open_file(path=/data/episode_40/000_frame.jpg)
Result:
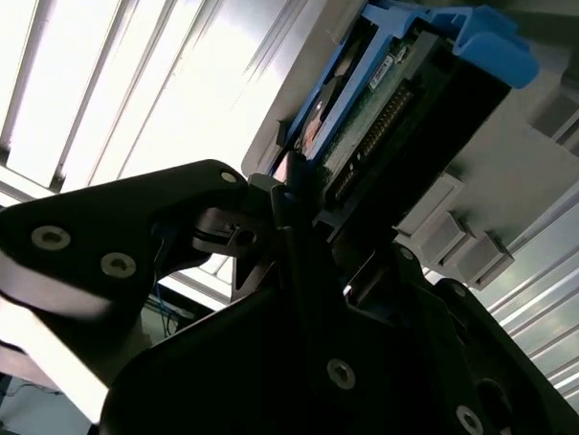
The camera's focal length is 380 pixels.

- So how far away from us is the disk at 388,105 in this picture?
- About 11.0 centimeters.
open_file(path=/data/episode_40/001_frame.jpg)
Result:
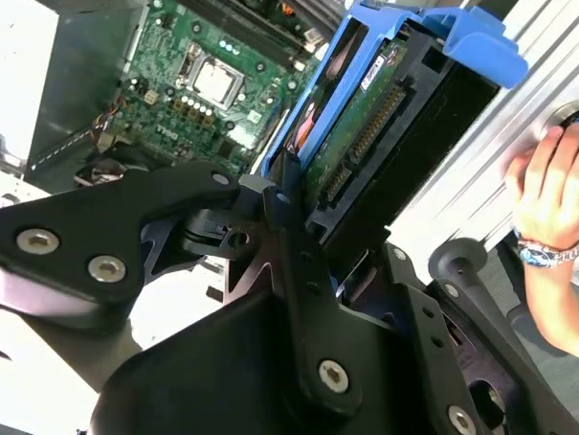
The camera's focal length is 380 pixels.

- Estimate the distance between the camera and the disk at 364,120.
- About 11.4 centimeters.
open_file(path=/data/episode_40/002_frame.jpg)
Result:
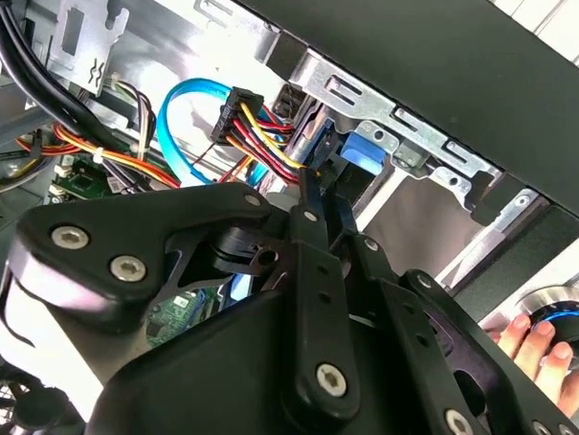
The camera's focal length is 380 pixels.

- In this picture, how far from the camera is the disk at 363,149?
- About 14.1 centimeters.
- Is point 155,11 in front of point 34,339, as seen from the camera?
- Nope.
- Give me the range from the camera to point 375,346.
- About 8.7 centimeters.
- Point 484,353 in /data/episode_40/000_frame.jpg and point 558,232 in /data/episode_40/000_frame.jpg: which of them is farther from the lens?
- Point 558,232 in /data/episode_40/000_frame.jpg.
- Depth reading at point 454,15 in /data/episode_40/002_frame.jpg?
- About 10.6 centimeters.
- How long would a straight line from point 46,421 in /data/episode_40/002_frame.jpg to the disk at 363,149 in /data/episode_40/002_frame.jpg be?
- About 35.4 centimeters.
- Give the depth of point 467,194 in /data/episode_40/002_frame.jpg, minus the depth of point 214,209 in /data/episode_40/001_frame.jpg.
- 3.8 centimeters.
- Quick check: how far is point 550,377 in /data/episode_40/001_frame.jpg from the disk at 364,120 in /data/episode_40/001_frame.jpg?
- About 272.4 centimeters.
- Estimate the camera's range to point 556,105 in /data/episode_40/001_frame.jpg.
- About 42.4 centimeters.
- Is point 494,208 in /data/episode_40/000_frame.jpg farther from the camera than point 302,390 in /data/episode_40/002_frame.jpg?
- Yep.
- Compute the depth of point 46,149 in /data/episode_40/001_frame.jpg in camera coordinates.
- About 34.3 centimeters.
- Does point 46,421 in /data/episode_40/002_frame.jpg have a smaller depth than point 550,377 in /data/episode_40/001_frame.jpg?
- Yep.
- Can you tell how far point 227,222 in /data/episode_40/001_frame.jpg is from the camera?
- About 11.4 centimeters.
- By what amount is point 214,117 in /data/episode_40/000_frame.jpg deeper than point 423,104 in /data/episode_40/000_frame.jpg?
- About 14.8 centimeters.
